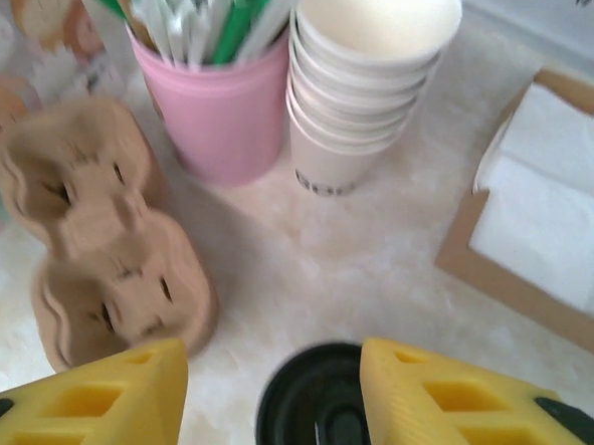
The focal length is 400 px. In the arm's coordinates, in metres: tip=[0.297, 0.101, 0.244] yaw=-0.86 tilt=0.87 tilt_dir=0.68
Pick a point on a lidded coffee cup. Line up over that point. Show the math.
Lidded coffee cup: at (313, 410)
Spot straight below the gripper: (261, 374)
Gap right in the image ≈ 0.025 m
Gap up in the image ≈ -0.019 m
Image right, in the arm's axes = (cos(yaw), sin(yaw)) = (cos(-0.86), sin(-0.86)) = (0.652, -0.758)
Image up, in the arm's axes = (-sin(yaw), cos(yaw)) = (0.758, 0.652)
Move = gap right × image right + gap up × image up = 0.025 × (0.652, -0.758) + (-0.019) × (0.758, 0.652) = (0.002, -0.031) m
New position = tip + move = (0.297, 0.101) + (0.002, -0.031) = (0.299, 0.070) m
Length of the move = √(0.002² + (-0.031)²) = 0.031 m
Already lined up (within 0.02 m)? 0.031 ≥ 0.02, so no
